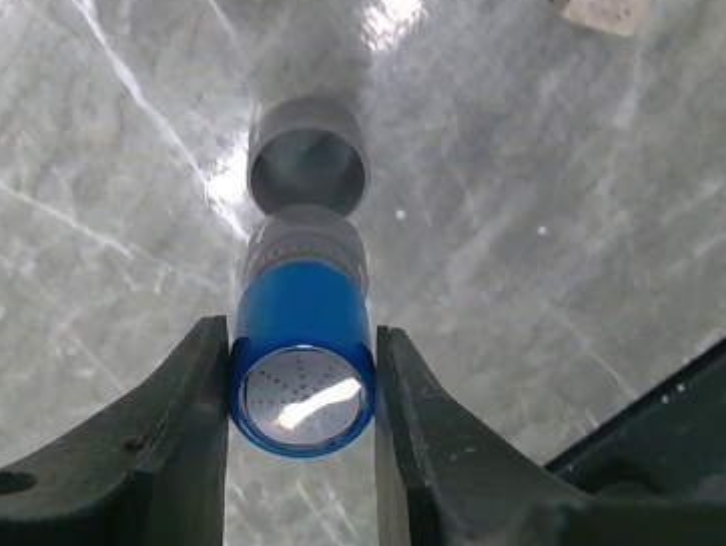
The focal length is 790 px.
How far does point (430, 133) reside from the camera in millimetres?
220

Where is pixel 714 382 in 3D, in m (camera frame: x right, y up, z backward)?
(0.123, -0.038, -0.279)

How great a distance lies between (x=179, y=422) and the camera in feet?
0.314

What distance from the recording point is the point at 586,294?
255 mm

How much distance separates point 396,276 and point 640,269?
3.09 inches

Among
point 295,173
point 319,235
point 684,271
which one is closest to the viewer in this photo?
point 319,235

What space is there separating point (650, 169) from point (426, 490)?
7.22 inches

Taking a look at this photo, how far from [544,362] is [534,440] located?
1.45 inches

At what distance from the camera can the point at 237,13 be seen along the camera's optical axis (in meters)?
0.197

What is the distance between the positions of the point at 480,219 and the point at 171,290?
9.7 cm

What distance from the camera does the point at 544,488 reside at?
0.249 ft

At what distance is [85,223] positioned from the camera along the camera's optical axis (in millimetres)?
226

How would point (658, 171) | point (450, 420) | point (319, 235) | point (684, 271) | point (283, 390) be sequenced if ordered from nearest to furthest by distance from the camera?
point (450, 420) < point (283, 390) < point (319, 235) < point (658, 171) < point (684, 271)

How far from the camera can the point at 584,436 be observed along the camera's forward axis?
0.295 meters

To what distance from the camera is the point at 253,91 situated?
208 mm

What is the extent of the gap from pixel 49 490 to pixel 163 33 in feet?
0.496

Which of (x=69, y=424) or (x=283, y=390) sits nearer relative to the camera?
(x=283, y=390)

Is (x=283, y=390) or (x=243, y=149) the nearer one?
(x=283, y=390)

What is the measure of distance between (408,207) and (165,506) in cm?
16.3

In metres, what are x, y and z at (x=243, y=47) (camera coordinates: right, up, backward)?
(-0.031, 0.059, -0.202)

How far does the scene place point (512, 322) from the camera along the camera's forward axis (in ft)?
0.850

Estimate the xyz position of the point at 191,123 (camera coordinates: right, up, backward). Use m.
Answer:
(-0.047, 0.041, -0.212)

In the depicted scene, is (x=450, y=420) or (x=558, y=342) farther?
(x=558, y=342)
